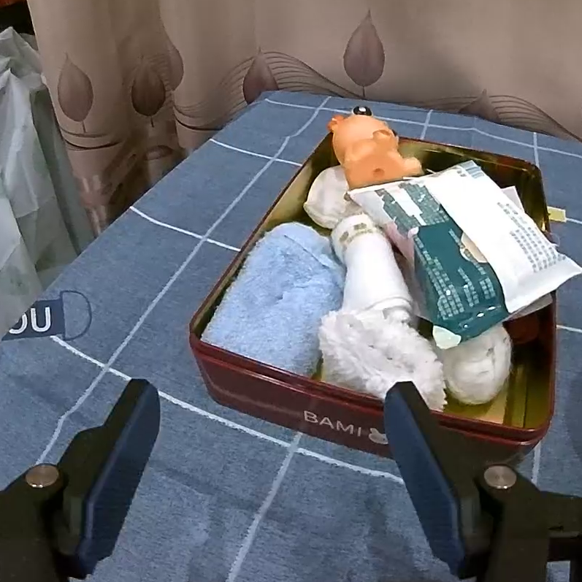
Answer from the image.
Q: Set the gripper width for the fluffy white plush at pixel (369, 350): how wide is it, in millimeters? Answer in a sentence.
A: A gripper closing on the fluffy white plush at pixel (369, 350) needs an opening of about 54mm.
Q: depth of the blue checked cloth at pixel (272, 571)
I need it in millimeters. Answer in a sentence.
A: The range from the camera to the blue checked cloth at pixel (272, 571) is 163mm.
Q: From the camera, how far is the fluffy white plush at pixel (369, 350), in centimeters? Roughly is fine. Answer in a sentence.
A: The fluffy white plush at pixel (369, 350) sits 17cm from the camera.
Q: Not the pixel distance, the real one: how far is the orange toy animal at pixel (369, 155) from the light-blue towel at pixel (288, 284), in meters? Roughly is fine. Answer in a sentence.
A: The segment joining the orange toy animal at pixel (369, 155) and the light-blue towel at pixel (288, 284) has a length of 0.10m.
